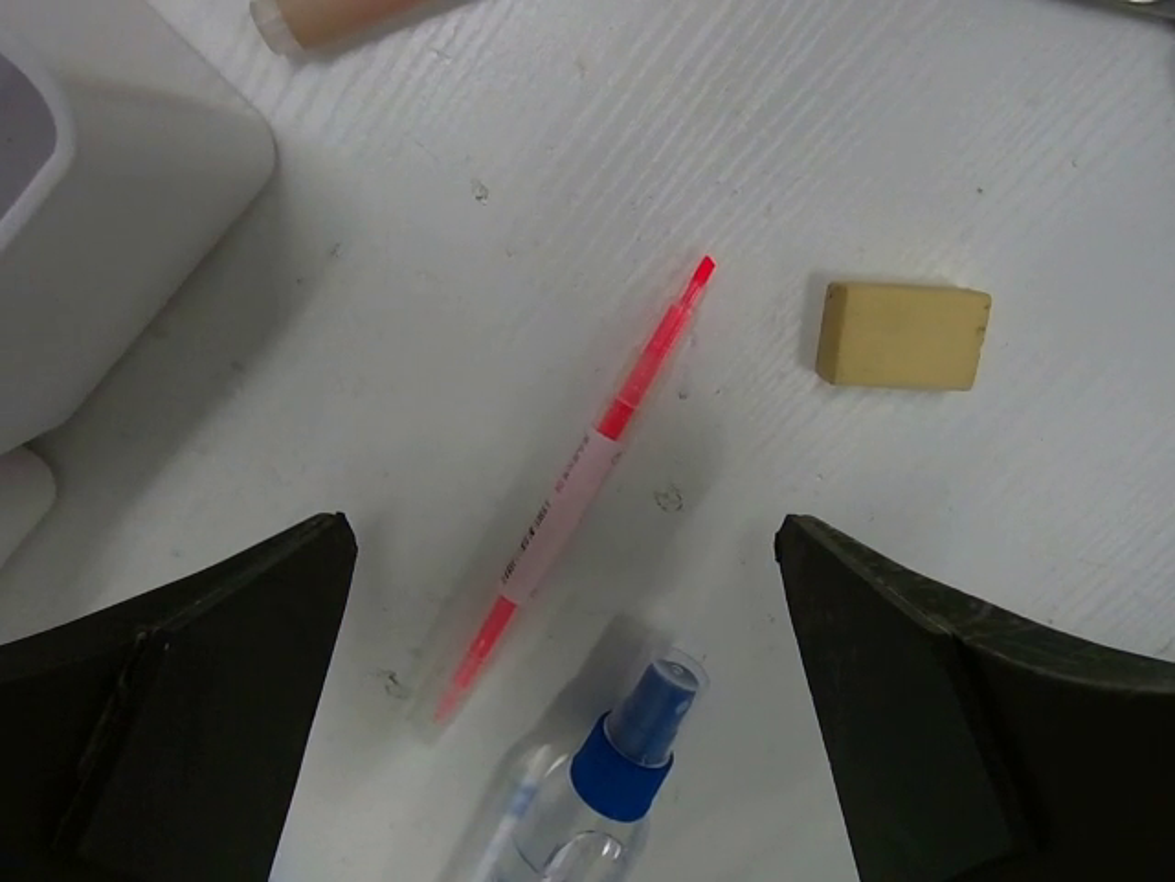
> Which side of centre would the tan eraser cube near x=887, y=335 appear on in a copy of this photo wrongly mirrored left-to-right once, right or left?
Left.
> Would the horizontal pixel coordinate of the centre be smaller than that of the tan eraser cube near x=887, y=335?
Yes.
